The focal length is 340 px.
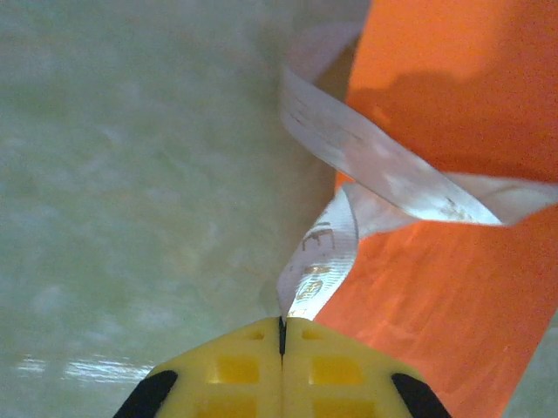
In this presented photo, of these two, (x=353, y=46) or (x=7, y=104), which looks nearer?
(x=7, y=104)

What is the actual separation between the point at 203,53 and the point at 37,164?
0.095 metres

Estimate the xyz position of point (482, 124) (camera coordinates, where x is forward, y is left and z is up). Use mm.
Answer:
(186, -111, 46)

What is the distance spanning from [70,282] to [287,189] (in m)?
0.120

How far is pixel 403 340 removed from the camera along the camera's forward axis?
210mm

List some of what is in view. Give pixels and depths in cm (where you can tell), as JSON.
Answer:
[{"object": "strip", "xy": [375, 162], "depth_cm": 16.9}, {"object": "orange paper", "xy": [453, 87]}]

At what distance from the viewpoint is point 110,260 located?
0.169m

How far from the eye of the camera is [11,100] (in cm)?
15.0

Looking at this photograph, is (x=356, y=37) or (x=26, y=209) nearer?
(x=26, y=209)

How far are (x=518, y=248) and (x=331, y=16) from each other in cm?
19.1

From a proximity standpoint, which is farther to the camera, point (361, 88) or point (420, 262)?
point (420, 262)

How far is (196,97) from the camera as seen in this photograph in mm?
176

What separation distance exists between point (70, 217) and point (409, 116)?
17.6 centimetres

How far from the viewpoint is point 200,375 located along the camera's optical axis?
64 millimetres

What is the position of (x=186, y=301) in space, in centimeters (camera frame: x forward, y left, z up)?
(18.3, 5.0, -5.0)

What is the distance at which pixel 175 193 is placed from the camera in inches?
6.96

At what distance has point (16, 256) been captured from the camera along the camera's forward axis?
0.511ft

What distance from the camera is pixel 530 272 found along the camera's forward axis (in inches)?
9.17
